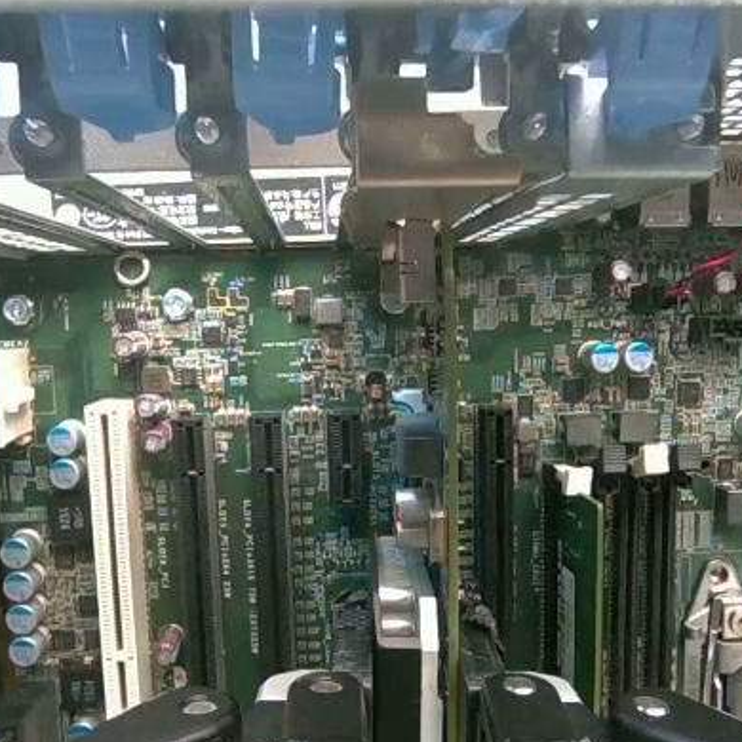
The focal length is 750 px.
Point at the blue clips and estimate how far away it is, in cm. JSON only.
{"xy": [276, 75], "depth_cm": 8.4}
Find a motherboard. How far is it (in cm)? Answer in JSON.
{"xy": [276, 337], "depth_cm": 20.9}
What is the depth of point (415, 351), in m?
0.21
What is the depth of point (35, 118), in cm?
9.3
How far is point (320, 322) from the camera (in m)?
0.21
